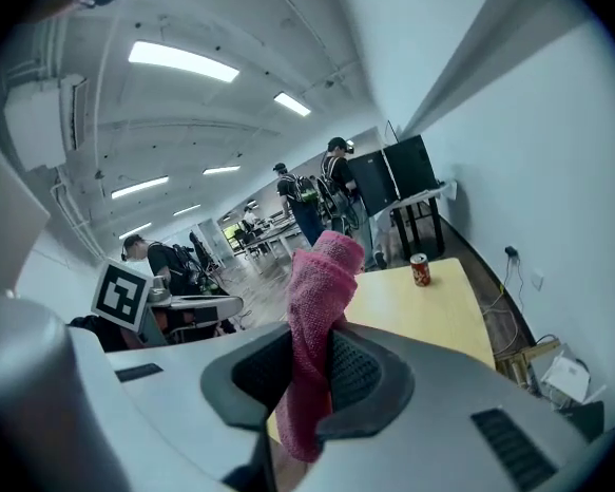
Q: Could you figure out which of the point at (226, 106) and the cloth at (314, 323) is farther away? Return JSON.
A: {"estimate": "point at (226, 106)"}
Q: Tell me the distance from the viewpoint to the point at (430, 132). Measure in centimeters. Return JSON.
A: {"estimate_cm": 128.8}
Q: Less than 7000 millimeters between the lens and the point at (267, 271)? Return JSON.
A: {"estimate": true}
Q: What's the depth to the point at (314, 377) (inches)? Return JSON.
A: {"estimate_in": 3.3}
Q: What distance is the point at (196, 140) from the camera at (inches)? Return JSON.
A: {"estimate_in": 111.8}
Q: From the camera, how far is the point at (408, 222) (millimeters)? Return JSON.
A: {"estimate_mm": 2475}
